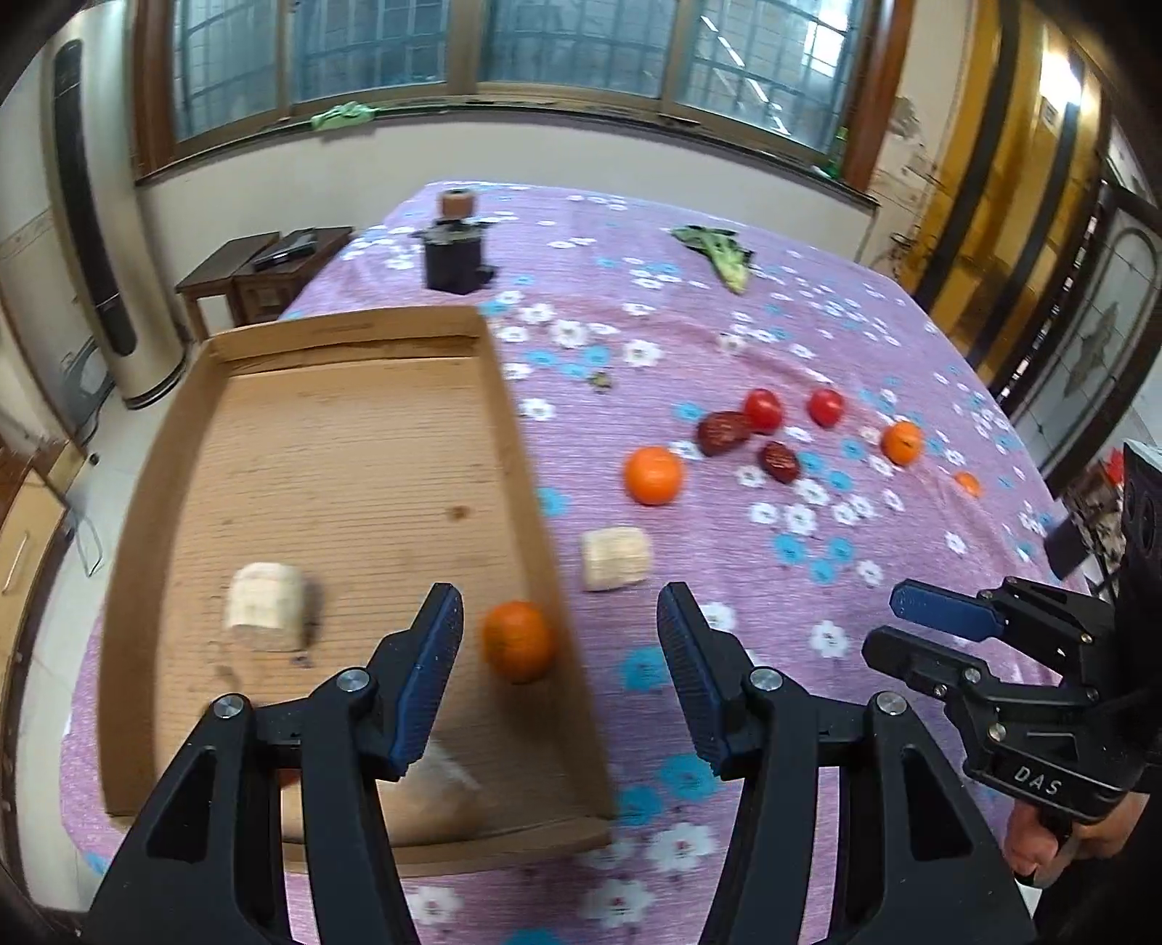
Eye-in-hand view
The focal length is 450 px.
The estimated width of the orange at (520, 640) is 2.9 cm.
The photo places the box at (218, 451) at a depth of 21.7 cm.
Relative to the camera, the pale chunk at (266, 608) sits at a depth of 14.1 cm.
